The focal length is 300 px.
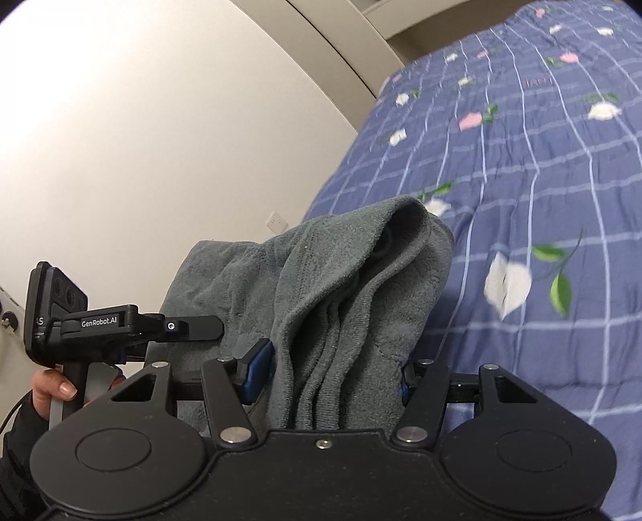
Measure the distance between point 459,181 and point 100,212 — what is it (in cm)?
107.0

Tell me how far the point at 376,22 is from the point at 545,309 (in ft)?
5.399

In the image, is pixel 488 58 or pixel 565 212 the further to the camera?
pixel 488 58

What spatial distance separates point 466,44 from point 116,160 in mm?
1270

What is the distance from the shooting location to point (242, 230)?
3.975 ft

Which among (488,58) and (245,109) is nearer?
(488,58)

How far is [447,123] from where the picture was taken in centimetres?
41.9

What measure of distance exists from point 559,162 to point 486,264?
15.7cm

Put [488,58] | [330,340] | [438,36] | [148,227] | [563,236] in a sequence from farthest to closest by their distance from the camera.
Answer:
[438,36]
[148,227]
[488,58]
[563,236]
[330,340]

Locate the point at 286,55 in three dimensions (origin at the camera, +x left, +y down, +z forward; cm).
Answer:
(23.6, -132.3, 142.9)

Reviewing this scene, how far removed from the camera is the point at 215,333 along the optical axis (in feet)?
0.611

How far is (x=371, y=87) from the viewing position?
1.476 meters

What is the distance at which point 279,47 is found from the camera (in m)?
1.389

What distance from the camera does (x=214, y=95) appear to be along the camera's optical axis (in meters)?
1.129

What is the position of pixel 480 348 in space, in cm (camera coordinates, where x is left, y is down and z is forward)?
(-10.9, 5.1, 18.8)

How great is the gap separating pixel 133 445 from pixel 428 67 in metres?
1.017

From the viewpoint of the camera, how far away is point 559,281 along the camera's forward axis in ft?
0.556

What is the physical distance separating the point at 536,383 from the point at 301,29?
6.125 feet

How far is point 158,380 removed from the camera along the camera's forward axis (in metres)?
0.076

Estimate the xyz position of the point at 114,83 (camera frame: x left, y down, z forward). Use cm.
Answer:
(86.5, -78.7, 79.8)

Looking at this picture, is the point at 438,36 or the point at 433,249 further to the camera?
the point at 438,36

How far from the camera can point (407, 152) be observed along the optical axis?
0.448 m

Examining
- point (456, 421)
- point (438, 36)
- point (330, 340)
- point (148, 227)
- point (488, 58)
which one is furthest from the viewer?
point (438, 36)
